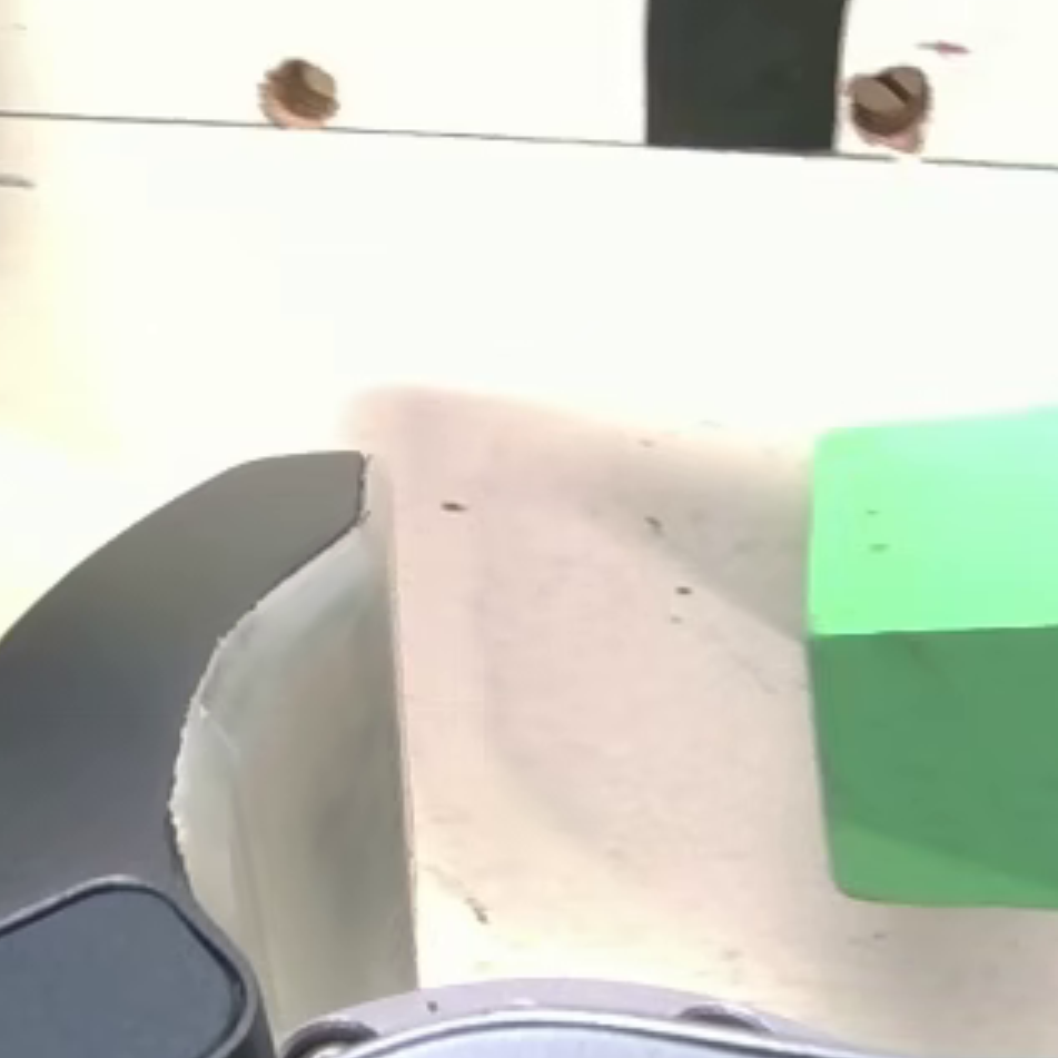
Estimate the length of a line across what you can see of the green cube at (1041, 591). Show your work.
Real size ≈ 5.5 cm
Opposite edges: (1041, 408), (1041, 906)
Size in the image = 906 - 408 = 498 px
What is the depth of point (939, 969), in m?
0.207
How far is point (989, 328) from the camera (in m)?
0.144
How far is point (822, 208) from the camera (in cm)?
14.2
